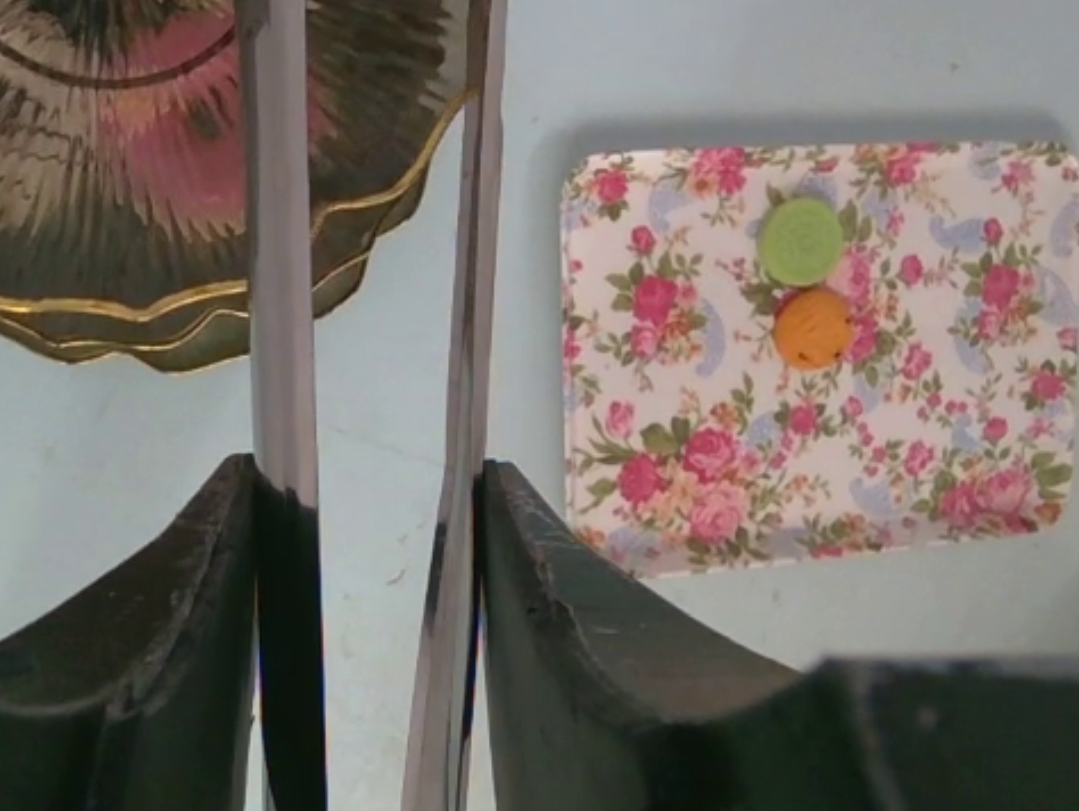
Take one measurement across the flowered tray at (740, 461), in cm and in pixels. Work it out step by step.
Actual size ≈ 21.6 cm
Edge pixels: (819, 146), (830, 553)
Apparent size = √((830 − 819)² + (553 − 146)²) = 407 px
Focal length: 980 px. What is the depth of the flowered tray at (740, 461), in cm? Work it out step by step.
Distance from the camera = focal length × actual size ÷ apparent size = 980 × 21.6 ÷ 407 = 52.0 cm
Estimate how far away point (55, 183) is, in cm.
29.9
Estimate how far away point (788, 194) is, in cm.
50.1
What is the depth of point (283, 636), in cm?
12.7
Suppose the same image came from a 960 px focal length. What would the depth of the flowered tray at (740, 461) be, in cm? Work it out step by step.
Distance from the camera = focal length × actual size ÷ apparent size = 960 × 21.6 ÷ 407 = 50.9 cm
